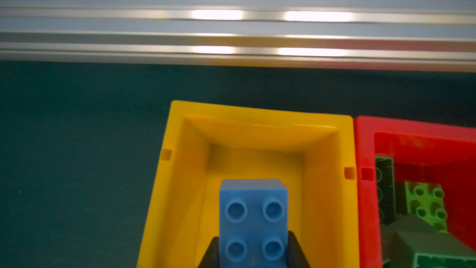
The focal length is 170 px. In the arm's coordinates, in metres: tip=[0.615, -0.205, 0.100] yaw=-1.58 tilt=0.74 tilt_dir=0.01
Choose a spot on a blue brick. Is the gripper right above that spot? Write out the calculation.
Blue brick: pixel (254, 201)
Spot straight below the gripper: (245, 242)
Gap right in the picture ≈ 0.004 m
Gap up in the picture ≈ 0.020 m
Picture right, in the arm's axes = (cos(yaw), sin(yaw)) = (cos(-1.58), sin(-1.58)) = (-0.009, -1.000)
Picture up, in the arm's axes = (-sin(yaw), cos(yaw)) = (1.000, -0.009)
Move = gap right × picture right + gap up × picture up = 0.004 × (-0.009, -1.000) + 0.020 × (1.000, -0.009) = (0.020, -0.004) m
New position = tip + move = (0.615, -0.205) + (0.020, -0.004) = (0.635, -0.209) m
Distance to move = √(0.020² + (-0.004)²) = 0.02040 m
Lined up (within 0.02 m)? 0.02040 ≥ 0.02, so no
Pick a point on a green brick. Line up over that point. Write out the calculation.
Green brick: pixel (419, 197)
Spot straight below the gripper: (245, 242)
Gap right in the picture ≈ 0.150 m
Gap up in the picture ≈ 0.019 m
Picture right, in the arm's axes = (cos(yaw), sin(yaw)) = (cos(-1.58), sin(-1.58)) = (-0.009, -1.000)
Picture up, in the arm's axes = (-sin(yaw), cos(yaw)) = (1.000, -0.009)
Move = gap right × picture right + gap up × picture up = 0.150 × (-0.009, -1.000) + 0.019 × (1.000, -0.009) = (0.018, -0.150) m
New position = tip + move = (0.615, -0.205) + (0.018, -0.150) = (0.633, -0.355) m
Distance to move = √(0.018² + (-0.150)²) = 0.151 m
Lined up before moving (within 0.02 m)? 0.151 ≥ 0.02, so no
